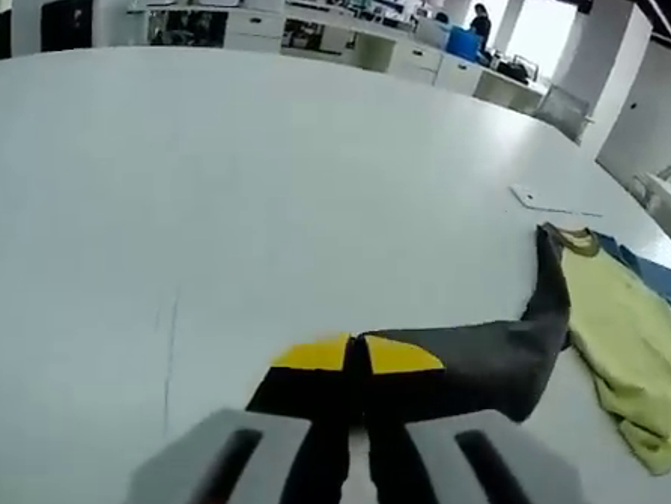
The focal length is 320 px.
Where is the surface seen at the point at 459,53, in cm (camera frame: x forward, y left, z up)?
(205.7, -100.7, 158.3)

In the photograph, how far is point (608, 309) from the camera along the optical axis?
29.2cm

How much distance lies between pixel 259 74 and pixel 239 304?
554 millimetres

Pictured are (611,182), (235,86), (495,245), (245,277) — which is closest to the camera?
(245,277)

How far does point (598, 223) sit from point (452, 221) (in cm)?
40.3

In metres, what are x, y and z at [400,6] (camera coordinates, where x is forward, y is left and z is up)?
(4.176, -1.098, 4.181)

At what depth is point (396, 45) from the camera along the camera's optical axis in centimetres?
184.8

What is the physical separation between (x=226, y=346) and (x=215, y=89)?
0.474 m

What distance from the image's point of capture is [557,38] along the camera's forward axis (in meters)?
3.272

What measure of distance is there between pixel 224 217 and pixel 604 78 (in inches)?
179.83

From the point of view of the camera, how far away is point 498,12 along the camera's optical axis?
4.104 m

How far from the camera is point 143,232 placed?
0.783 ft

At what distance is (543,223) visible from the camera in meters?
0.410

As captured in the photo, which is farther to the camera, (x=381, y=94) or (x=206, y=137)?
(x=381, y=94)

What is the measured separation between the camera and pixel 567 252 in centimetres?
36.4

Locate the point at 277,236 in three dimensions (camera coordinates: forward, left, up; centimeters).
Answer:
(27.6, 5.1, 1.3)

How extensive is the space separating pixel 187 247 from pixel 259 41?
195.9 centimetres

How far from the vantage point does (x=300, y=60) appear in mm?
729

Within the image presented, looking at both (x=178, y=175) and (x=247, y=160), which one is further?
(x=247, y=160)

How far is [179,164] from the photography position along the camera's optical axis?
1.027ft

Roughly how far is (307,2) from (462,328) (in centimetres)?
528.2

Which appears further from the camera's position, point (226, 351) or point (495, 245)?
point (495, 245)

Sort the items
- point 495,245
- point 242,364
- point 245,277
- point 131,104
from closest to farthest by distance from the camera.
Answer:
point 242,364 → point 245,277 → point 495,245 → point 131,104
